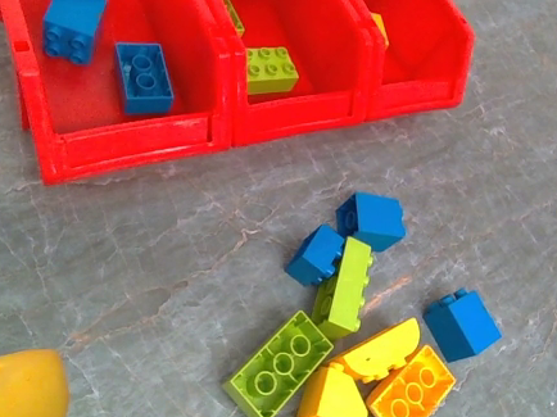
Question: Quick question, how long is the long lime green brick near <281, 365>? [inches] Leave out the unit.
Answer: 2.6

Question: Set the gripper width for the blue brick near <370, 217>: how wide is it? [inches] Leave out the unit.
Answer: 1.4

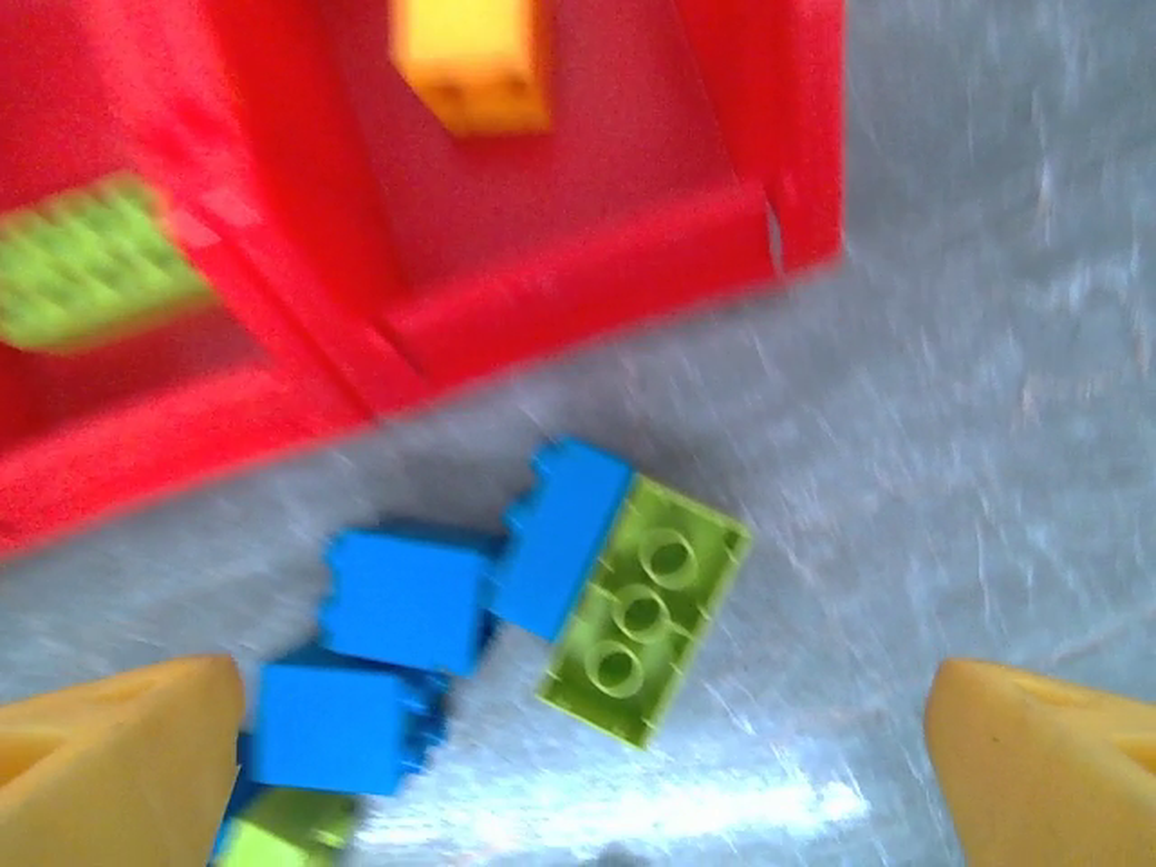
Question: Quick question, how long is the blue lego near <560, 524>? [inches] Leave out the unit.
Answer: 1.9

Question: Set the gripper width for the blue lego near <560, 524>: how wide is it? [inches] Leave out the unit.
Answer: 1.0

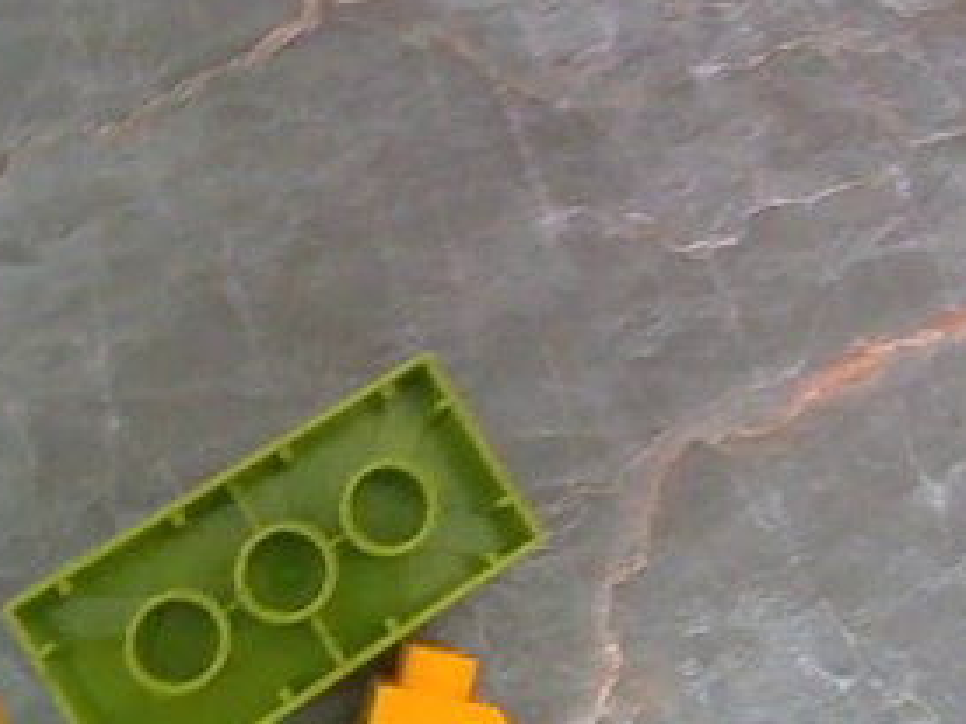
Question: Quick question, how long is the lime green long plastic brick? [inches] Leave out the unit.
Answer: 2.5

Question: Set the gripper width for the lime green long plastic brick: how wide is it? [inches] Leave out the unit.
Answer: 1.3

